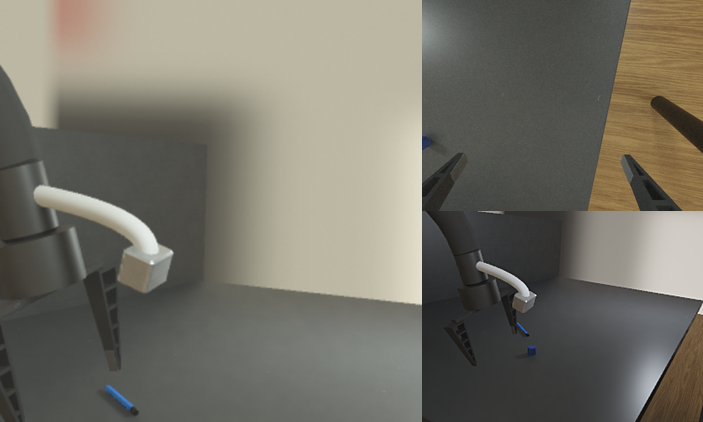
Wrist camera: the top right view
Who's farther from the camera here, the spot at pixel <473, 181> or the spot at pixel <676, 148>?
the spot at pixel <676, 148>
Say which is nearer to the lens: the spot at pixel <664, 170> or the spot at pixel <603, 107>.
the spot at pixel <603, 107>
Depth to the spot at pixel <610, 121>, please. (Unit: centimeters)
115.5 cm
What distance separates the spot at pixel <664, 184> from the camera, in centimeters?
123.6 cm
